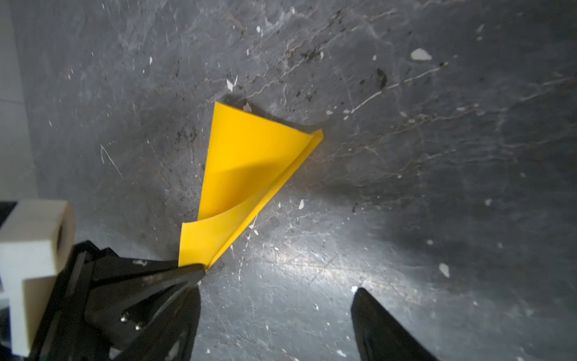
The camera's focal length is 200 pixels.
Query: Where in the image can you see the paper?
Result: (249,162)
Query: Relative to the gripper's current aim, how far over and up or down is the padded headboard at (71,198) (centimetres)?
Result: not in this picture
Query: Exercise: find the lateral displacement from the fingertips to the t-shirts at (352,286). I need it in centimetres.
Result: no t-shirts visible
